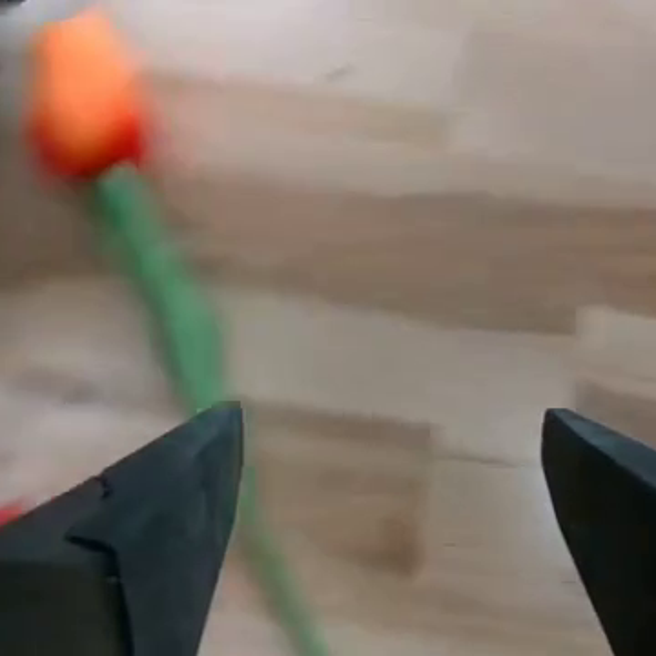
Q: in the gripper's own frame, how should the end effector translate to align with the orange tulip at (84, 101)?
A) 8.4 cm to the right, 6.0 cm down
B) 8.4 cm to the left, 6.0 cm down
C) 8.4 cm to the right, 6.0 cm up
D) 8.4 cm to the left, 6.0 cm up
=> D
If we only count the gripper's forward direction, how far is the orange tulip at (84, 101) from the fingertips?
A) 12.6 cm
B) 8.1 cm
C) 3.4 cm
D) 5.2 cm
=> B
